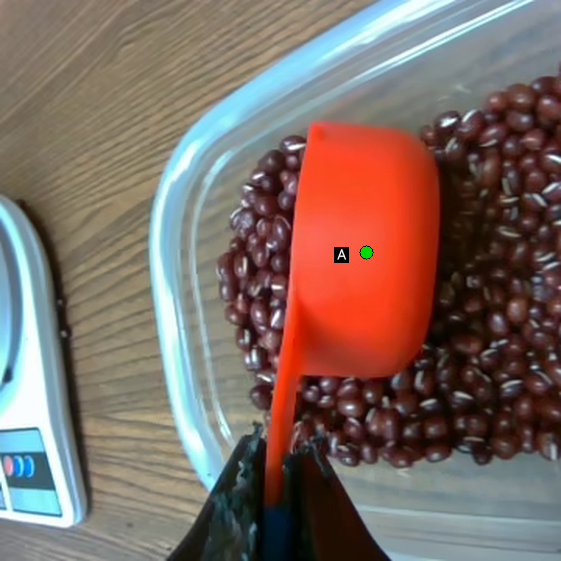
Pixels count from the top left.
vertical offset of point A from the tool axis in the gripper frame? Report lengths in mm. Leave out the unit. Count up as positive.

34

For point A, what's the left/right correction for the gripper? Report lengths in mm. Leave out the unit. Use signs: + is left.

-15

